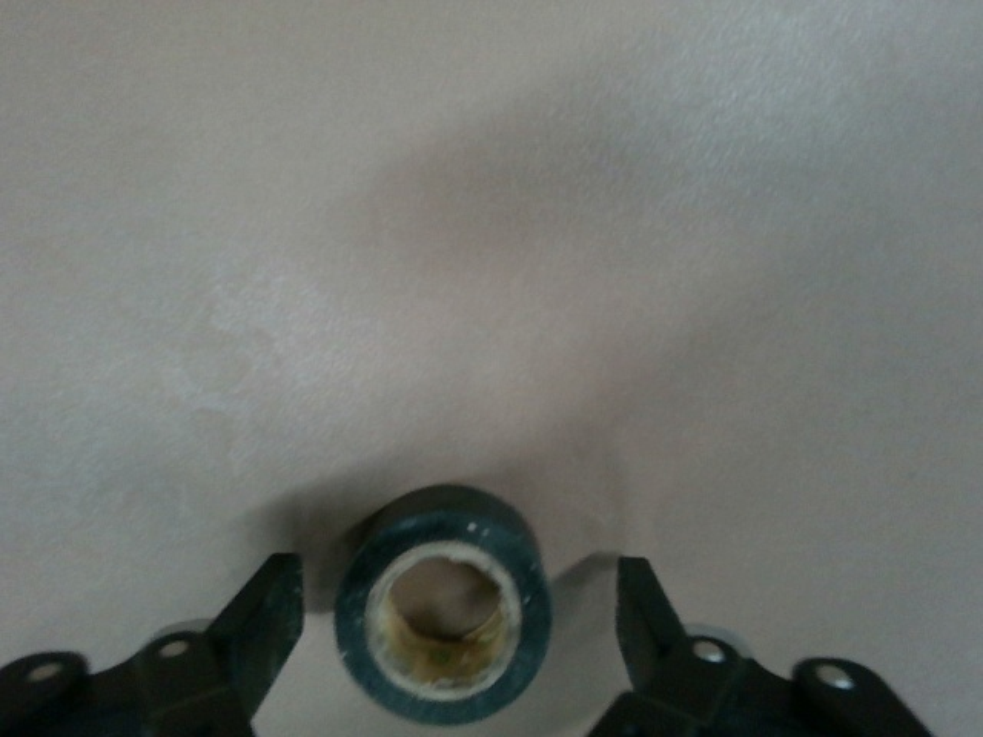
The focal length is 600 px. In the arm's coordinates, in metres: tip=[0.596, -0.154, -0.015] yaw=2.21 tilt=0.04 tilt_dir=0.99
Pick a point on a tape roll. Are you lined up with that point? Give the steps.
Tape roll: pixel (446, 651)
Spot straight below the gripper: (458, 600)
Error right in the image ≈ -0.003 m
Error up in the image ≈ -0.005 m
Image right, in the arm's axes = (cos(yaw), sin(yaw)) = (cos(2.21), sin(2.21)) = (-0.597, 0.803)
Image up, in the arm's axes = (-sin(yaw), cos(yaw)) = (-0.803, -0.597)
Move = error right · image right + error up · image up = -0.003 · (-0.597, 0.803) + (-0.005) · (-0.803, -0.597) = (0.006, 0.001) m
New position = tip + move = (0.596, -0.154) + (0.006, 0.001) = (0.602, -0.153) m
Distance to move = √(0.006² + 0.001²) = 0.006 m
Lined up (within 0.02 m)? 0.006 < 0.02, so yes
